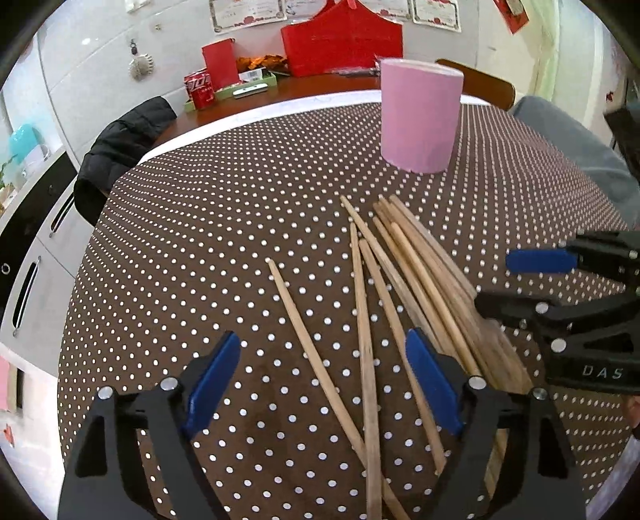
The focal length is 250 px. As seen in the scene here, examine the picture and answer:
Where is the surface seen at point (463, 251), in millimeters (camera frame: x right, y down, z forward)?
(106, -13, 164)

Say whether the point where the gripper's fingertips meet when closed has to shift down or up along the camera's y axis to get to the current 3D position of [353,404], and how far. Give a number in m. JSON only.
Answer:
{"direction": "down", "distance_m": 0.036}

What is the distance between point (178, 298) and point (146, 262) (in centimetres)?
6.4

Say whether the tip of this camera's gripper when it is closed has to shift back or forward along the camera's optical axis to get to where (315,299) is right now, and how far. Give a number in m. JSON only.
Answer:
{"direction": "forward", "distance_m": 0.022}

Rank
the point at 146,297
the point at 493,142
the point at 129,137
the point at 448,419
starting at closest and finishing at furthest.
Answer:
the point at 448,419 → the point at 146,297 → the point at 493,142 → the point at 129,137

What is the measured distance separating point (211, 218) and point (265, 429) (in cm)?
17.7

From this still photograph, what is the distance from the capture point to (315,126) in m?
0.31

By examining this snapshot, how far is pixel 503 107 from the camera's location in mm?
485

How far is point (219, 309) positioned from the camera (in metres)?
0.15

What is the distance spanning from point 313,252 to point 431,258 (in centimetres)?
8.2

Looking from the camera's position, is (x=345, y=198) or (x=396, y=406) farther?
(x=345, y=198)

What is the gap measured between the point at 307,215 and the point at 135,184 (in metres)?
0.30

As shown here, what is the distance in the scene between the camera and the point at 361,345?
5.00 inches

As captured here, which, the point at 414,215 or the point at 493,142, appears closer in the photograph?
the point at 414,215

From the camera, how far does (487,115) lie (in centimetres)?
35.4

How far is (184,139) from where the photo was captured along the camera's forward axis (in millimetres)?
358

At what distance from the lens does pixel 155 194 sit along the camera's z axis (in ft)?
0.83

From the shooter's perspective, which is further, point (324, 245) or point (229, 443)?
point (324, 245)

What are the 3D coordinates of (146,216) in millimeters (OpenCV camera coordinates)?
(-202, -60, 226)

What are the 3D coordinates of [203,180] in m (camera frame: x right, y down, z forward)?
(-0.138, -0.102, 0.250)

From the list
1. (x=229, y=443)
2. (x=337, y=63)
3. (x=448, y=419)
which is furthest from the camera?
(x=337, y=63)

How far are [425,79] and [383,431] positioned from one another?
0.817 ft

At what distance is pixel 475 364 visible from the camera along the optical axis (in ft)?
0.35

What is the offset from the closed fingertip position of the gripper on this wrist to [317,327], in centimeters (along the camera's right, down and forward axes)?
(-0.3, 0.0, 1.0)

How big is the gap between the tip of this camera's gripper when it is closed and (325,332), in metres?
0.009

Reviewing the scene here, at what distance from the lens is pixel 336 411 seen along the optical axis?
0.361ft

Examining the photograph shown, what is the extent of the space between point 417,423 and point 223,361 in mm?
100
